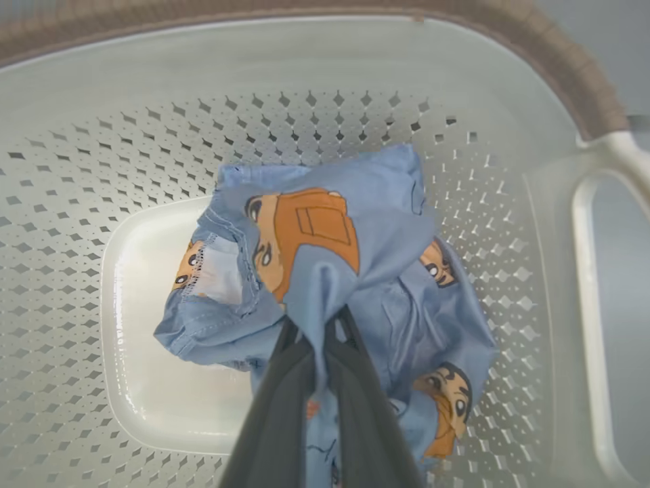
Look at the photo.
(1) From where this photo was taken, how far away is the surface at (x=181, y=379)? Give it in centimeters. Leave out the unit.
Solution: 20.9
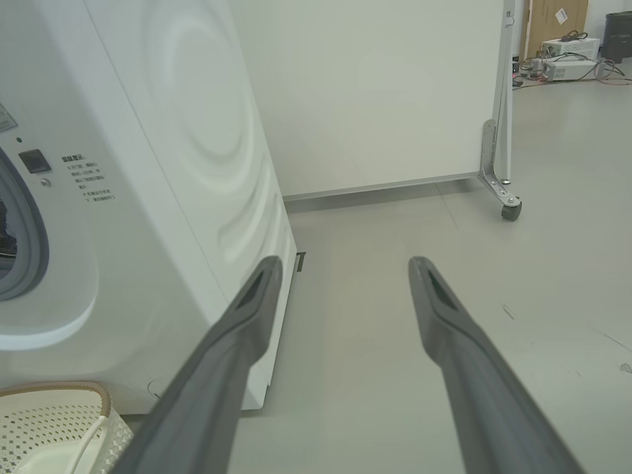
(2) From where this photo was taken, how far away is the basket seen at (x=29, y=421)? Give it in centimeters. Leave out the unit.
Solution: 54.5
